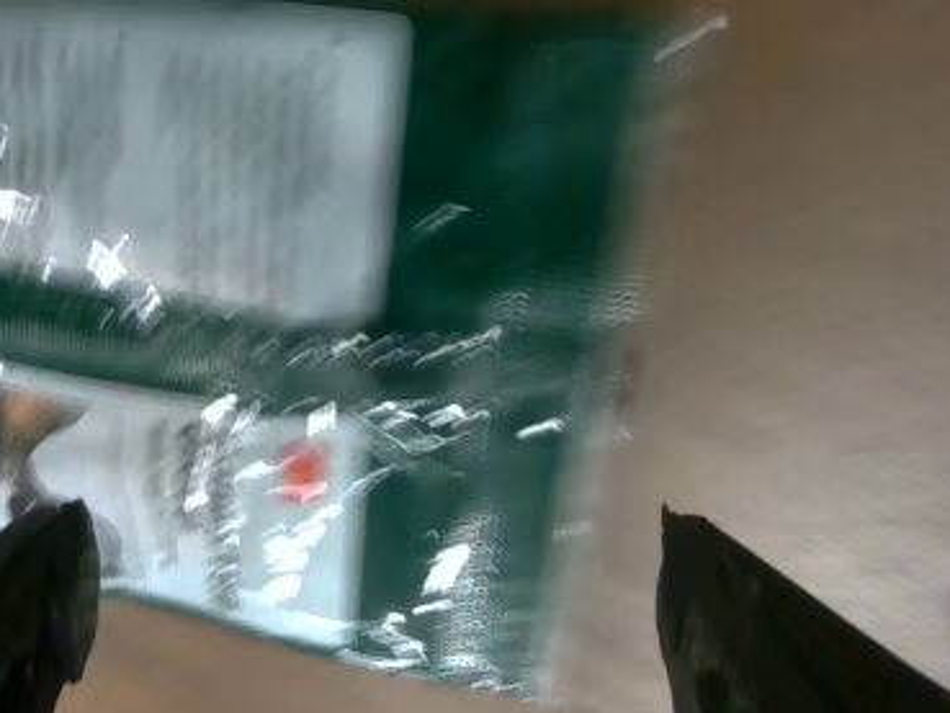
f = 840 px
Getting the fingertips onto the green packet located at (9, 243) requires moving 0.073 m left, 0.001 m up and 0.086 m forward.
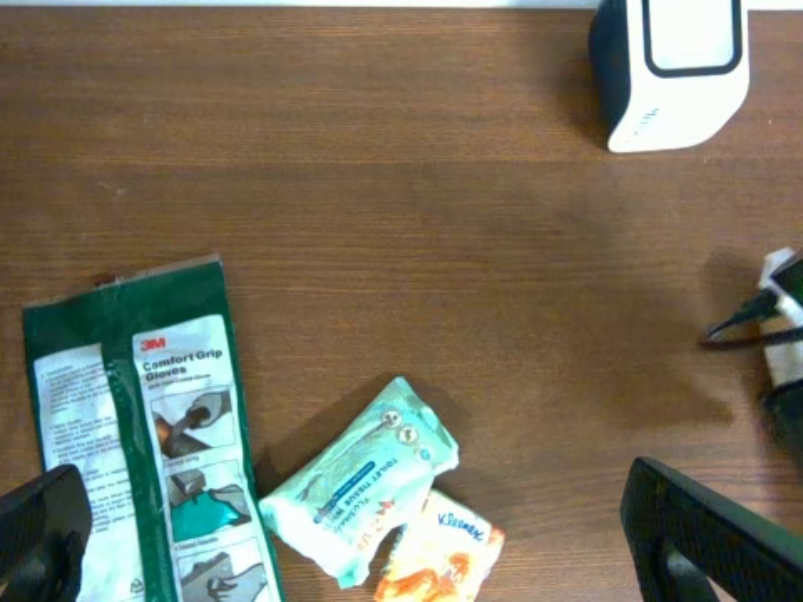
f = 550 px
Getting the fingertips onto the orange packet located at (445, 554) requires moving 0.052 m right, 0.207 m down and 0.154 m forward.
